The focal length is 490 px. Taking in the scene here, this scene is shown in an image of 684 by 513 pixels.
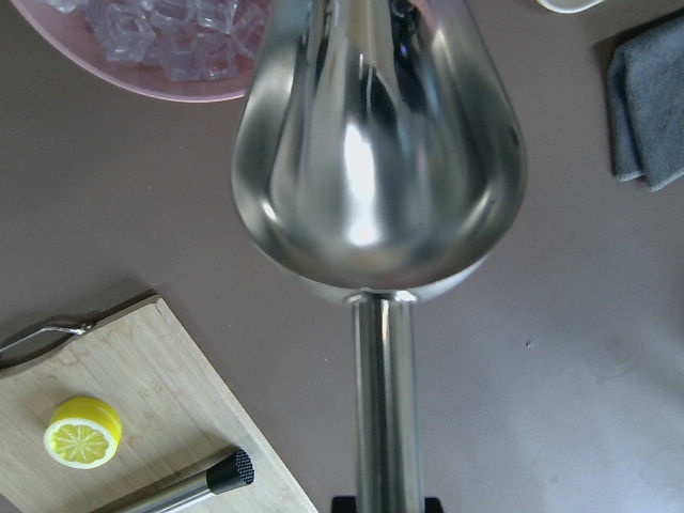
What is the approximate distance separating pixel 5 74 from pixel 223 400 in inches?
11.95

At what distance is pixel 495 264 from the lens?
435 mm

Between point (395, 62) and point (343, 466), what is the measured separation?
18.49 inches

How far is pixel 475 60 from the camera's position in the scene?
13.7 centimetres

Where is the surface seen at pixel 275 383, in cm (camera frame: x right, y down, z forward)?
(-6.4, 12.0, 46.2)

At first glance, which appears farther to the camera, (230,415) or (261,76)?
(230,415)

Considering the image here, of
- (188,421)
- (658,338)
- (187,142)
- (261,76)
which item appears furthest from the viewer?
(658,338)

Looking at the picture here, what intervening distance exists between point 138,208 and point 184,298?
3.31 inches

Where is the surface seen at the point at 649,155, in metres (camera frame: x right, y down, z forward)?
(0.248, -0.080, 0.399)

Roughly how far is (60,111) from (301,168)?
1.003 feet

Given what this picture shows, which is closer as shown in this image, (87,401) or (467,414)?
(87,401)

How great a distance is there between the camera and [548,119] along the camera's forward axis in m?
0.39

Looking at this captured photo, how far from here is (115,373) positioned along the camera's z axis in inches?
16.58

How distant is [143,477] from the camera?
46.8 centimetres

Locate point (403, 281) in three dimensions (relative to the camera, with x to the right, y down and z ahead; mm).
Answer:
(15, 6, 120)

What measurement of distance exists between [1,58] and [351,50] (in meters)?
0.33

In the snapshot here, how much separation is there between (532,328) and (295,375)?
22.8 centimetres

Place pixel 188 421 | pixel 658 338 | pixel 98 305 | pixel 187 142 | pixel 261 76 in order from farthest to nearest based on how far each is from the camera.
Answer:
pixel 658 338
pixel 188 421
pixel 98 305
pixel 187 142
pixel 261 76

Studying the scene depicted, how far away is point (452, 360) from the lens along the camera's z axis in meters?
0.47

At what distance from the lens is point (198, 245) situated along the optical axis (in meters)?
0.40

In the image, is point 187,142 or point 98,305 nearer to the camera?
point 187,142

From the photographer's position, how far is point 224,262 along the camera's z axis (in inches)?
16.14

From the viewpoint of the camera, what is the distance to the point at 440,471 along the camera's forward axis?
52.8cm
